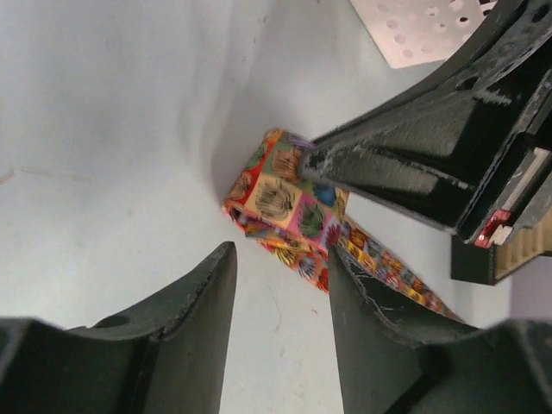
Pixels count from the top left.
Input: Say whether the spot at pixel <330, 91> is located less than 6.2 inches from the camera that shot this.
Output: no
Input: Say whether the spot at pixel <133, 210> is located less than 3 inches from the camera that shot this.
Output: no
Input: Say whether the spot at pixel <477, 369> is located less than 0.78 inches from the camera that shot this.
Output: no
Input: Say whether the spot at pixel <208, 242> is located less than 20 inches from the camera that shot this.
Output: yes
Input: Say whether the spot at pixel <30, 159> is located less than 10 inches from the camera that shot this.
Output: yes
